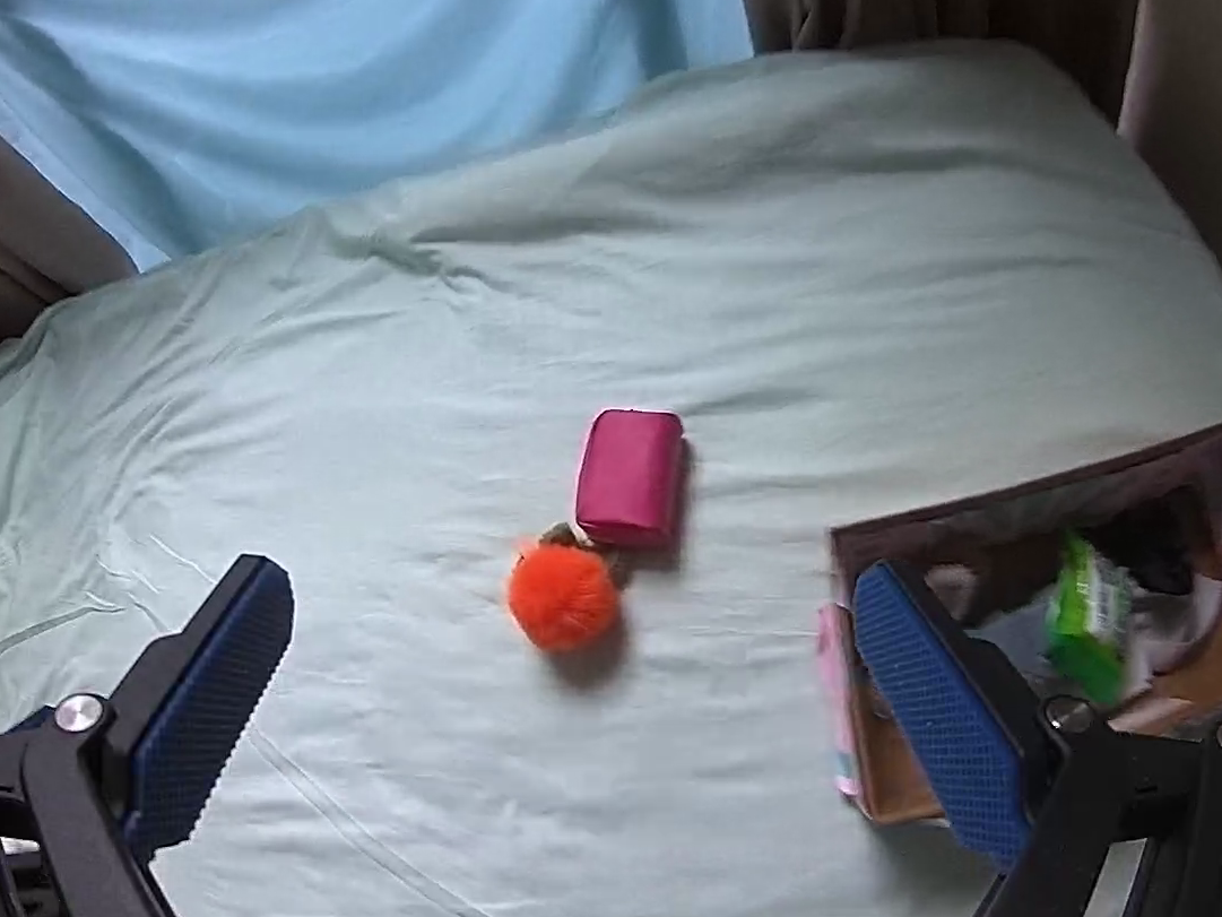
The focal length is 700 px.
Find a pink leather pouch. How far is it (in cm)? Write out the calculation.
Location: (631, 468)
Edge pixels: (624, 546), (635, 411)
Span in pixels = sqrt((635 - 624)^2 + (546 - 411)^2) = 135 px
Physical span ≈ 10.2 cm
Depth = focal length * physical span / span in pixels = 700 * 10.2 / 135 = 52.9 cm
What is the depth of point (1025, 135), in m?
0.564
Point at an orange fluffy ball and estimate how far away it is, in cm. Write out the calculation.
Location: (562, 590)
Edge pixels: (537, 545), (586, 643)
Span in pixels = sqrt((586 - 537)^2 + (643 - 545)^2) = 110 px
Physical span ≈ 7.6 cm
Depth = focal length * physical span / span in pixels = 700 * 7.6 / 110 = 48.4 cm
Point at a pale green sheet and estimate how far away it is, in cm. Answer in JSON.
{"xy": [894, 279], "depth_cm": 54.9}
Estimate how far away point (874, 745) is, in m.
0.335
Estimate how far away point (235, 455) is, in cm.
68.4
